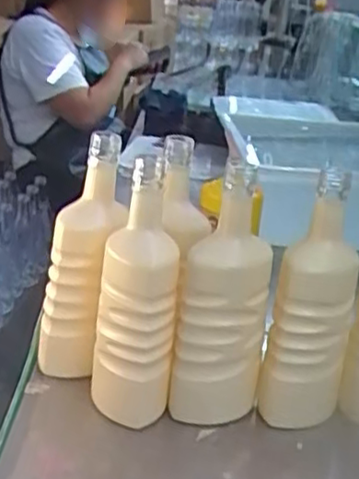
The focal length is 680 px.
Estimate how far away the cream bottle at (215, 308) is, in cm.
67.3
